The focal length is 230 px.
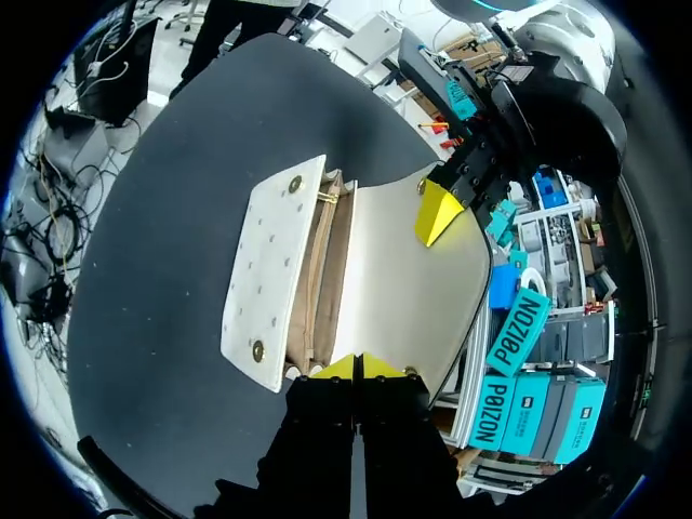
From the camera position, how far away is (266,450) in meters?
0.23

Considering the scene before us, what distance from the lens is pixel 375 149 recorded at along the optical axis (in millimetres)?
464

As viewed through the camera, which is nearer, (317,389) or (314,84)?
(317,389)

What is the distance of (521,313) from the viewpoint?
716 mm

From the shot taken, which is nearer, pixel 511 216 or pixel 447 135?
pixel 447 135

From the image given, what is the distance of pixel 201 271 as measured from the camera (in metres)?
0.23

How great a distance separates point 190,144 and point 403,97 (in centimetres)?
241.2

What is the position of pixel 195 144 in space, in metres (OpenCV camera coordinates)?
(-0.222, -0.171, 0.222)

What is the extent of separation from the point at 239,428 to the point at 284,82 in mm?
588

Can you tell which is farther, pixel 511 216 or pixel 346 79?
pixel 511 216

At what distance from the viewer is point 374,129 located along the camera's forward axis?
18.66 inches

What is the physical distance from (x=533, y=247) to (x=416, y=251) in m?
2.81

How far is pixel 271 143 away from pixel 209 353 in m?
0.31

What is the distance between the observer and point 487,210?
139 millimetres

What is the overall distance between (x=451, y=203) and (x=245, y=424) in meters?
0.34

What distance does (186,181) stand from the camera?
8.53 inches

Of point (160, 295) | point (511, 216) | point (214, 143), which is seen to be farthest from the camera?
point (511, 216)

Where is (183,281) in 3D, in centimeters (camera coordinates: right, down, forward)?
(-20.1, 1.6, 21.0)

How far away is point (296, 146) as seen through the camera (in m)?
0.33

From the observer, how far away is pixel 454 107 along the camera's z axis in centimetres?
98.3

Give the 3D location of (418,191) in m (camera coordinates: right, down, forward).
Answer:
(0.049, -0.060, 0.167)

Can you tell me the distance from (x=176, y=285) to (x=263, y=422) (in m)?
0.21

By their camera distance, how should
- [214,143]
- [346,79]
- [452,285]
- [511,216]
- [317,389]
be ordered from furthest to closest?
[511,216] > [346,79] > [214,143] > [452,285] > [317,389]
